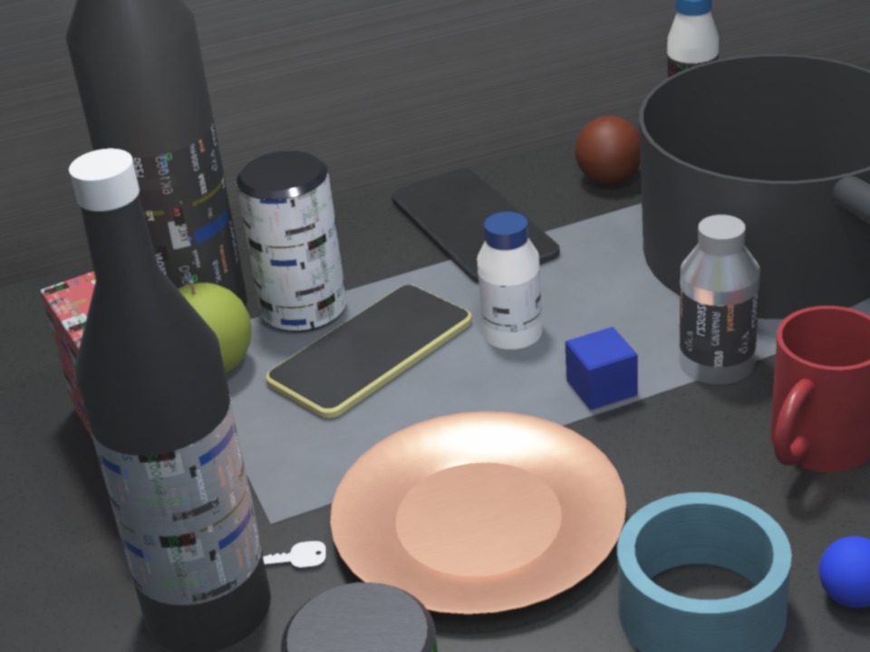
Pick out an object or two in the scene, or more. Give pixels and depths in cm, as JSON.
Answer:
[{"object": "ball", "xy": [847, 571], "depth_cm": 81.9}, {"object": "cube", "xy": [602, 368], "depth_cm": 98.5}]

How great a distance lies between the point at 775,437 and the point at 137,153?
468mm

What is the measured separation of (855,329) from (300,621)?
1.299 feet

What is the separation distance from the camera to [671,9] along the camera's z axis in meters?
1.598

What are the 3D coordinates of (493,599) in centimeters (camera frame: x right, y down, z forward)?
(3.4, 15.7, 85.0)

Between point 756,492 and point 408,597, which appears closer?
point 408,597

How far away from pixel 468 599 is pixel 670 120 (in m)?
0.471

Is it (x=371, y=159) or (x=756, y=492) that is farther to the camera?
(x=371, y=159)

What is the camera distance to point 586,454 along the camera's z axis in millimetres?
946

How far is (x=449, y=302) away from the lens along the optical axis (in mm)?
1107

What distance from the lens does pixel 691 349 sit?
3.311ft

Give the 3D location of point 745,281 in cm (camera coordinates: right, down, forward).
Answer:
(20.4, -2.9, 97.2)

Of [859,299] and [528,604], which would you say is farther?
[859,299]

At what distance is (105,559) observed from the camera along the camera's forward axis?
3.032ft

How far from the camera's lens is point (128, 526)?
807 mm

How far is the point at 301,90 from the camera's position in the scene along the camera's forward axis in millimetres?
1491

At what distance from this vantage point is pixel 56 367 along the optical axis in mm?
1096

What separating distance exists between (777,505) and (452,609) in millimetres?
219
